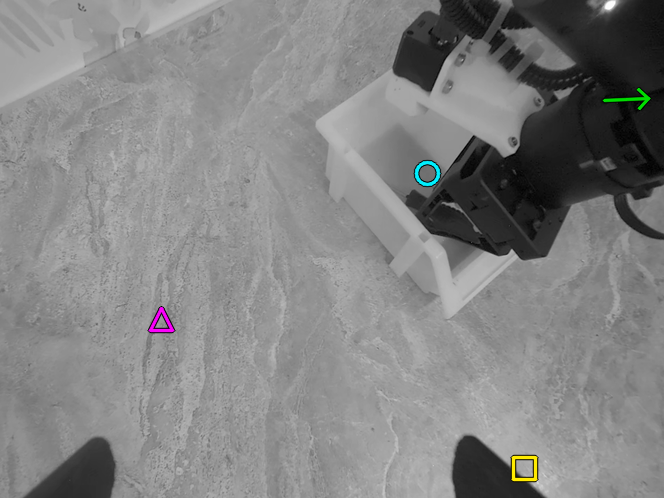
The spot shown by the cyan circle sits 36 cm from the camera.
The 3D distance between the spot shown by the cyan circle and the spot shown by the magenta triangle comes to 29 cm.
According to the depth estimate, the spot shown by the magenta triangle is 30 cm from the camera.
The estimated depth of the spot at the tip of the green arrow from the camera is 17 cm.
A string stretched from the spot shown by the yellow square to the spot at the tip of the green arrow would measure 25 cm.
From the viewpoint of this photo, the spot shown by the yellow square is 30 cm away.
